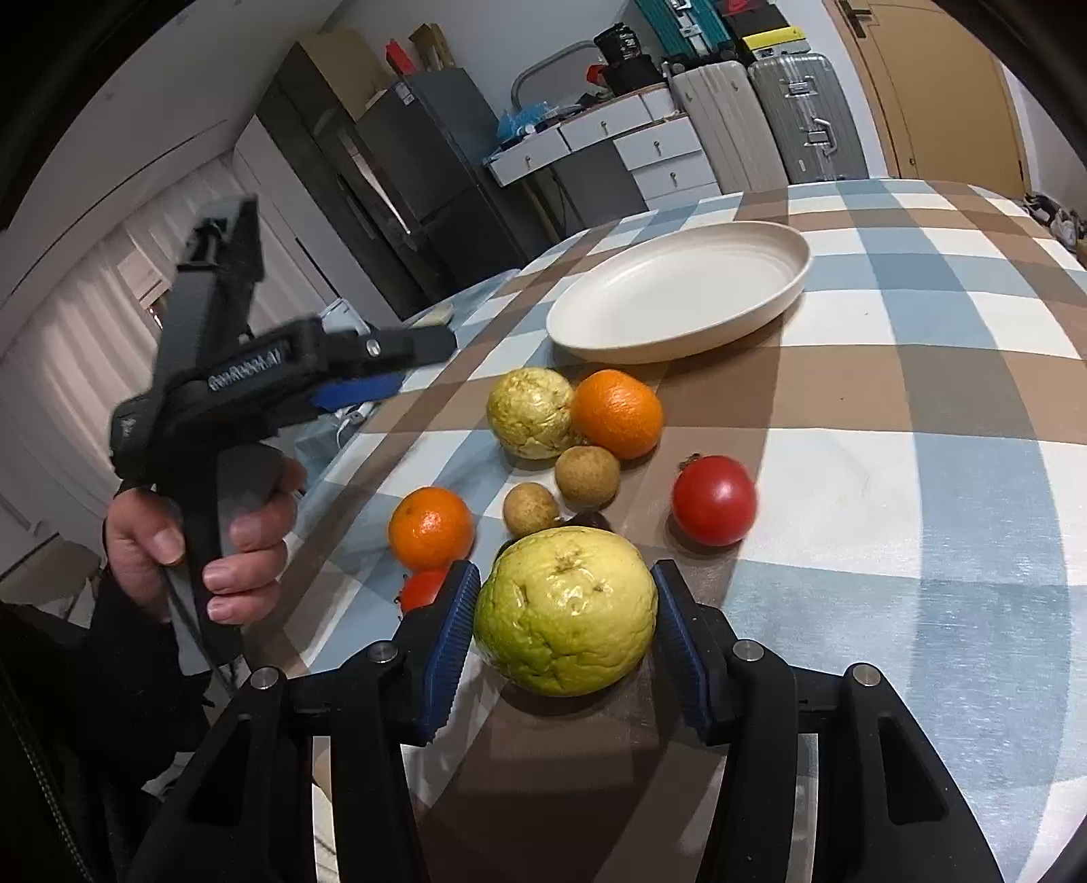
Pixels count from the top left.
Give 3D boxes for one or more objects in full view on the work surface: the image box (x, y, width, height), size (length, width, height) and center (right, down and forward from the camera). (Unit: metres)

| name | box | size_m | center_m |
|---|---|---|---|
| red tomato | [672, 456, 85, 91] | [0.026, 0.024, 0.027] | [0.059, 0.024, 0.129] |

